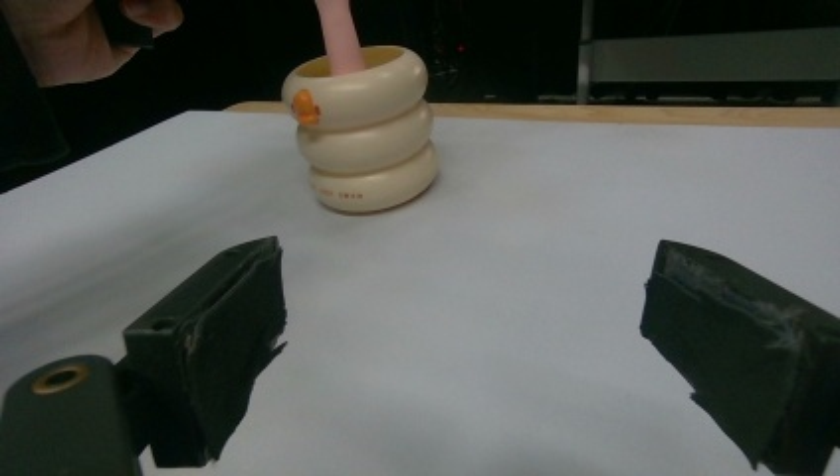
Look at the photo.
Prompt: the cream ribbed holder at [359, 112] how wide
(in centimetres) Answer in a sentence.
Response: My estimate is 9.4 centimeters.

Prompt: How much distance separates the camera from the cream ribbed holder at [359, 112] in centimetres? Answer in a sentence.
Response: The camera is 27.1 centimeters from the cream ribbed holder at [359, 112].

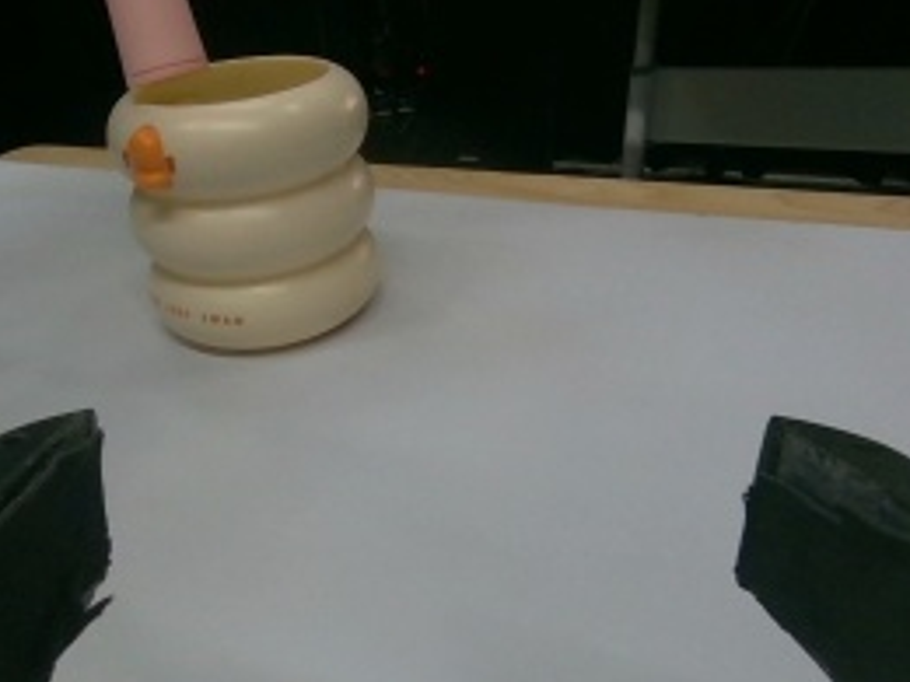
Prompt: How much distance separates the camera from the cream ribbed holder at [236, 134] in centimetres? Answer in a sentence.
Response: The camera is 26.3 centimeters from the cream ribbed holder at [236, 134].

